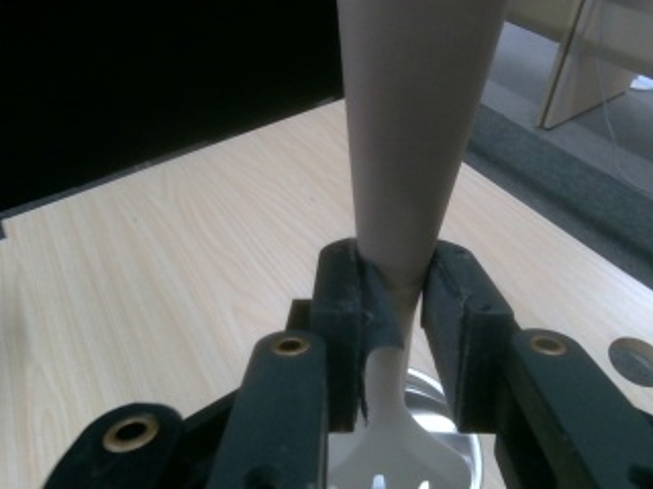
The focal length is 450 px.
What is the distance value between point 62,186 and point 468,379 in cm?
71.7

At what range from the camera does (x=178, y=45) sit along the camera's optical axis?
2.122ft

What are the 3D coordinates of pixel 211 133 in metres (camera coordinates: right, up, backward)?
(-0.187, 0.183, -0.737)

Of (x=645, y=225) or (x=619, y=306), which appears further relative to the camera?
(x=645, y=225)

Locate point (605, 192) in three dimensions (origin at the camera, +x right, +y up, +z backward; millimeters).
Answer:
(1103, 206, -1688)

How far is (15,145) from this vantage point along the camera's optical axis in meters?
0.601

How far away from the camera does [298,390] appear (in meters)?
0.061

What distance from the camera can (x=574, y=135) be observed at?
1959mm

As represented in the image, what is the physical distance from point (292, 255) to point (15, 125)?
411mm

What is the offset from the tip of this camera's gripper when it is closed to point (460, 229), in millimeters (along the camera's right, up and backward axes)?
(144, 25, -406)

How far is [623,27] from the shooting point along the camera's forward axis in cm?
156.9

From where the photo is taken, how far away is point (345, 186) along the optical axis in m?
0.577

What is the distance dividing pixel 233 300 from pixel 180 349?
69 mm

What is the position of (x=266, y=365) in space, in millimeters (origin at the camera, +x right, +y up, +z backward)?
(-9, -18, -66)

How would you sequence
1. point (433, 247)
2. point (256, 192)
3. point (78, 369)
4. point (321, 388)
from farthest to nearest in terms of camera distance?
point (256, 192) → point (78, 369) → point (433, 247) → point (321, 388)

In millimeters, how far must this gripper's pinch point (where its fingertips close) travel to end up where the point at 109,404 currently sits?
363

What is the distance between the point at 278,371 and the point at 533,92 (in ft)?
8.232

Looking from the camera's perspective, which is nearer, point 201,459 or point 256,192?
point 201,459

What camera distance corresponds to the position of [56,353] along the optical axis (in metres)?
0.424

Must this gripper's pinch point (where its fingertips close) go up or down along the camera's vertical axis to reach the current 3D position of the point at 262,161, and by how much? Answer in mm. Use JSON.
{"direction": "up", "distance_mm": 121}

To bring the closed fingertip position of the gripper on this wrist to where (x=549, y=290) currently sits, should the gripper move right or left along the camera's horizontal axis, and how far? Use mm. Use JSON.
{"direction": "right", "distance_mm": 219}

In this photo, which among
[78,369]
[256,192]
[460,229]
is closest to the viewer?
[78,369]

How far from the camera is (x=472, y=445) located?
0.340 m

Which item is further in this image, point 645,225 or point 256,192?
point 645,225

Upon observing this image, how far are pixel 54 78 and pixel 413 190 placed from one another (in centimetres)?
66.2

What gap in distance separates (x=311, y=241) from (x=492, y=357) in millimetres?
438

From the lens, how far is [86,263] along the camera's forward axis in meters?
0.502
